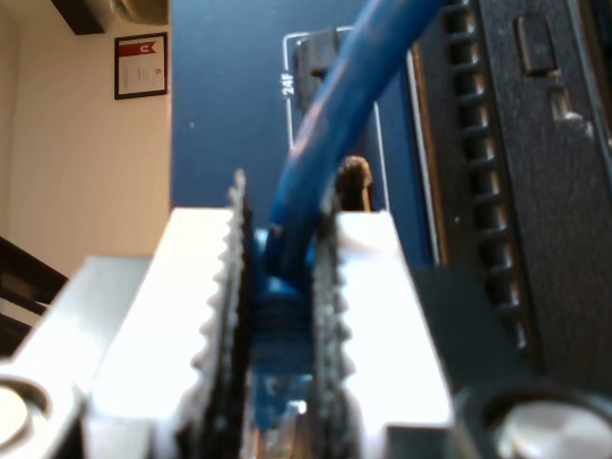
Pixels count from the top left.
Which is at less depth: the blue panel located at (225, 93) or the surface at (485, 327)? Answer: the surface at (485, 327)
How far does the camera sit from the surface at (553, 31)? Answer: 12.9 cm
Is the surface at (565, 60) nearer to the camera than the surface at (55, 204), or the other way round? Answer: the surface at (565, 60)
